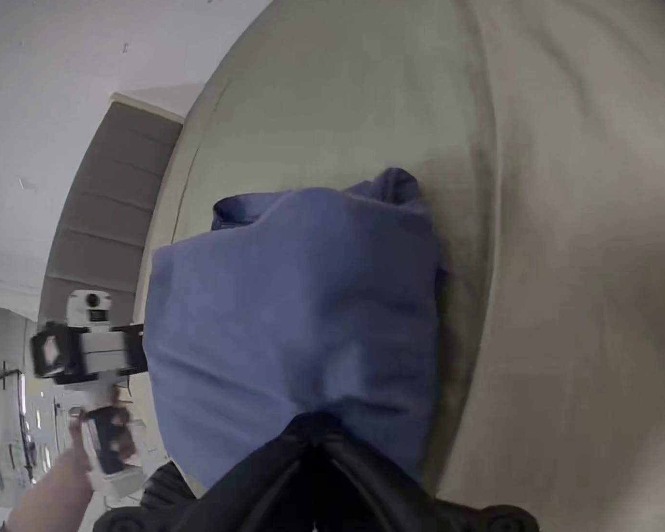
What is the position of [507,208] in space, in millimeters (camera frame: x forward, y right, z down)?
(88, 64, -23)

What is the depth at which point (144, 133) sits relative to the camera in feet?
2.933

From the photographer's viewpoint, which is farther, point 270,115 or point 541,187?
point 270,115

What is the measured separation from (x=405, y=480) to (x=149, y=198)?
44.45 inches

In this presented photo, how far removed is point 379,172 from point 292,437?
0.118 m

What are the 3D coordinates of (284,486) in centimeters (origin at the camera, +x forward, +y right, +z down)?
(5.8, -1.2, 6.0)

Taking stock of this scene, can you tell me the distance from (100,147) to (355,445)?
4.079 feet

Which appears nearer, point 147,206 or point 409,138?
point 409,138

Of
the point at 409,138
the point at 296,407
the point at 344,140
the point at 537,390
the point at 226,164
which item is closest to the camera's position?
the point at 537,390

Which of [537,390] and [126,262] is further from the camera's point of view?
[126,262]

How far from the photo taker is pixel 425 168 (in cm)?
10.9

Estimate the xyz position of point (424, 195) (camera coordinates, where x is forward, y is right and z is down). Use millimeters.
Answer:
(110, 39, -30)

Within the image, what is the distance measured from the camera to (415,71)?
0.412 feet

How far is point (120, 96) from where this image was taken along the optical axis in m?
0.827

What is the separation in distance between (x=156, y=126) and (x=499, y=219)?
1.318 m

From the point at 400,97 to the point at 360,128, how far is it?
0.029 m

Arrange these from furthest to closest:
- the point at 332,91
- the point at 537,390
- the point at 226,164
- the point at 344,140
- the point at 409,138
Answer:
the point at 226,164
the point at 332,91
the point at 344,140
the point at 409,138
the point at 537,390

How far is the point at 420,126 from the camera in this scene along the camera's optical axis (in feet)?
0.380

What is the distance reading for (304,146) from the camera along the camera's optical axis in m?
0.180

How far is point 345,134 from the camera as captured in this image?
0.152 metres

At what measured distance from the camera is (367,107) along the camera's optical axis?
5.71 inches

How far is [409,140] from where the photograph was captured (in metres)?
0.118

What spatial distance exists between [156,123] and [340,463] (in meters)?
1.353
